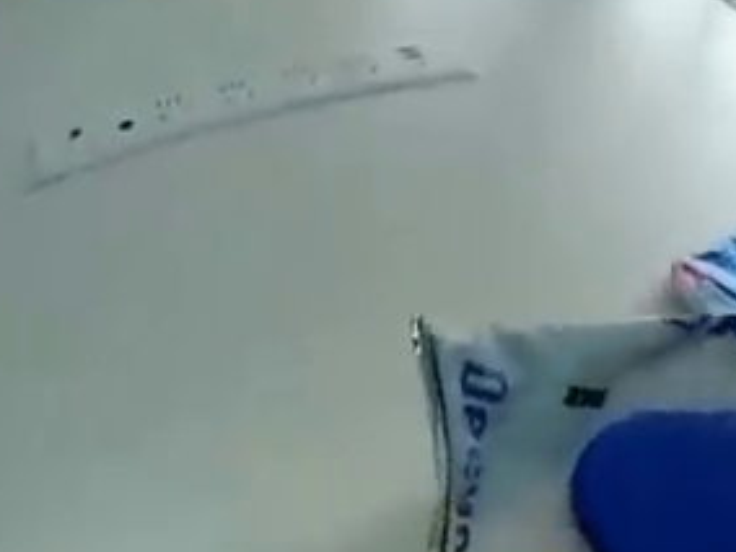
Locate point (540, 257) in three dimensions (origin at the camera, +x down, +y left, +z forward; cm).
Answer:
(-1.0, -8.5, 26.3)

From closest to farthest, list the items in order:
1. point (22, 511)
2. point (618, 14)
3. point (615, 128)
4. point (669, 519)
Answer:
point (669, 519), point (22, 511), point (615, 128), point (618, 14)

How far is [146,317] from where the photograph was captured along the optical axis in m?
0.222

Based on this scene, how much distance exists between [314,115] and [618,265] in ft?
0.629

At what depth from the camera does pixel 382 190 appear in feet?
0.923

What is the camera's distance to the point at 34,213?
256 mm

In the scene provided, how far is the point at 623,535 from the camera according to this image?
5.48 inches

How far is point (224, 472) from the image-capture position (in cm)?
18.4

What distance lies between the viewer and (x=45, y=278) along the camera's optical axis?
0.231 m

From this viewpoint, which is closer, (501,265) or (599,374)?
(599,374)

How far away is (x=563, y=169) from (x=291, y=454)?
0.748 ft

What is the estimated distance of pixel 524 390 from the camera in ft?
0.500

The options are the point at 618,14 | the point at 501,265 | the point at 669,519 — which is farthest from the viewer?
the point at 618,14

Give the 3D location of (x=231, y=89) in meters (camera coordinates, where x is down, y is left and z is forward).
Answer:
(-0.120, 0.088, 0.330)

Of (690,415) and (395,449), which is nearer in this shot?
(690,415)

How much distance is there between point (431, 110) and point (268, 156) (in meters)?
0.109

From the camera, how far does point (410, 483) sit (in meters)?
0.188

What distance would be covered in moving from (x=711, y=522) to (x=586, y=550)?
4.3 centimetres

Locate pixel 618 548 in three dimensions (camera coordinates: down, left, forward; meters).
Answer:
(0.080, -0.074, 0.138)

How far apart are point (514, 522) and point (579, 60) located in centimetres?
39.0

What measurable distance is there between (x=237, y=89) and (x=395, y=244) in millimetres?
161

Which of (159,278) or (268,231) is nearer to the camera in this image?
(159,278)

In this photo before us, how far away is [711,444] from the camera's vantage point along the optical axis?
14.7cm
